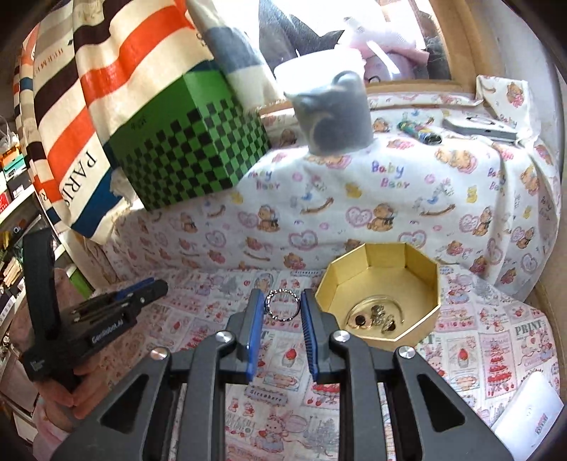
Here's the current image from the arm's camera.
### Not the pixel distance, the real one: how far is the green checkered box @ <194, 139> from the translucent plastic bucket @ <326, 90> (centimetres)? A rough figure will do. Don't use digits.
fourteen centimetres

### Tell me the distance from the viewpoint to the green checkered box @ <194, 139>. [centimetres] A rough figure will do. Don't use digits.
nineteen centimetres

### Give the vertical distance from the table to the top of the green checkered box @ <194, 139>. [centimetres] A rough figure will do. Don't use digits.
twenty-six centimetres

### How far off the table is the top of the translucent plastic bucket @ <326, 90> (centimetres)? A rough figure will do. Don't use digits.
twenty-four centimetres

